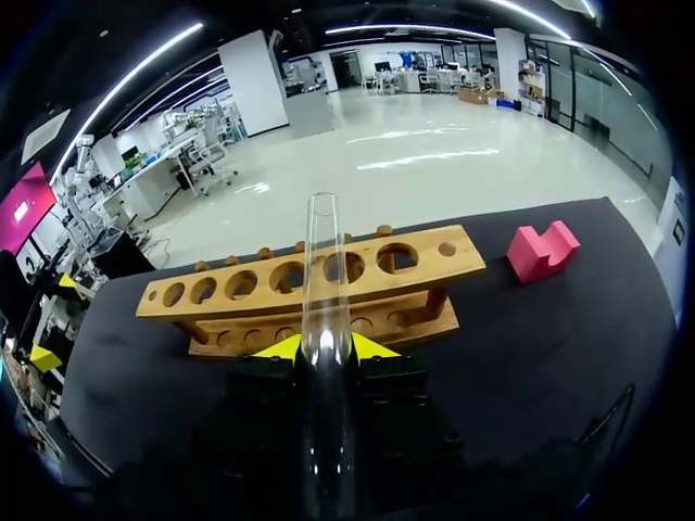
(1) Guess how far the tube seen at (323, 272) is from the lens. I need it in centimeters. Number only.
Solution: 10.3
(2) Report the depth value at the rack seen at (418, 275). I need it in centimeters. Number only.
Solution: 10.7
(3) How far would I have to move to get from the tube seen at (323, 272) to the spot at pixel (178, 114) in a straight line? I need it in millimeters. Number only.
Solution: 4796
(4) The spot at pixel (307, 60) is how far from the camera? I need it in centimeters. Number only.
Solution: 419.4
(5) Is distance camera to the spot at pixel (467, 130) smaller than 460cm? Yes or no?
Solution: yes
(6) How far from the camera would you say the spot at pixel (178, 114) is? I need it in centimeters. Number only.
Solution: 294.9
